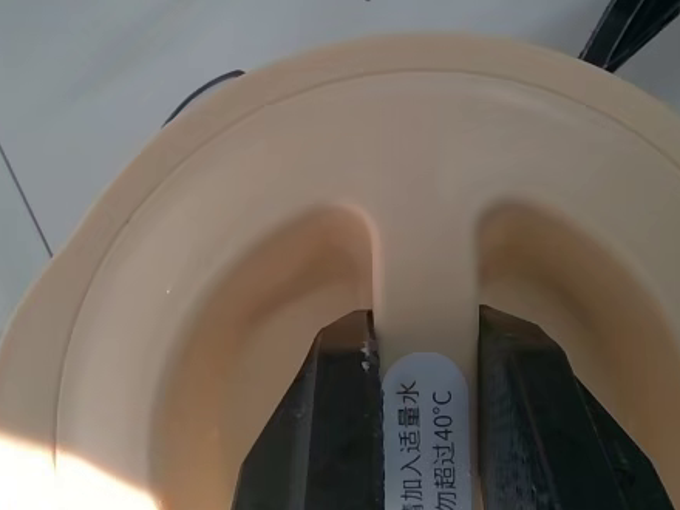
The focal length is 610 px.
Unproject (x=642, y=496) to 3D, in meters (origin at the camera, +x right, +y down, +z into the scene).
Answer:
(0.031, 0.025, 0.060)

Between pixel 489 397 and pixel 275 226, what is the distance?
0.136ft

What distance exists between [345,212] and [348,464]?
4.3 cm

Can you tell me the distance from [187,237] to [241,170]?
0.54 inches

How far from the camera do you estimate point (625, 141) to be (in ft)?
0.319

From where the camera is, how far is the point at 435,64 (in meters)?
0.100

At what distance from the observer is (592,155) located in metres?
0.097

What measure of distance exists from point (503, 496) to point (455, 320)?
2.6 cm

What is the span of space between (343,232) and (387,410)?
0.030m

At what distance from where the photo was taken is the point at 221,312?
0.101 meters

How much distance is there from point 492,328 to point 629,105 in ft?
0.147

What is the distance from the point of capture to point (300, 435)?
0.219ft

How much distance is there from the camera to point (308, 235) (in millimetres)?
100

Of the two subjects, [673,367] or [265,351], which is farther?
[265,351]

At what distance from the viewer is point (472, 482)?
0.267 feet

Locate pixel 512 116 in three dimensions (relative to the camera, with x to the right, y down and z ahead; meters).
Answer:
(0.028, -0.022, 0.098)

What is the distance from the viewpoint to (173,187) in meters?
0.099

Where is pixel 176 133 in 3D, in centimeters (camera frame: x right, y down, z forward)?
(-2.7, -2.0, 10.2)

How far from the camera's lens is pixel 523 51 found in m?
0.099
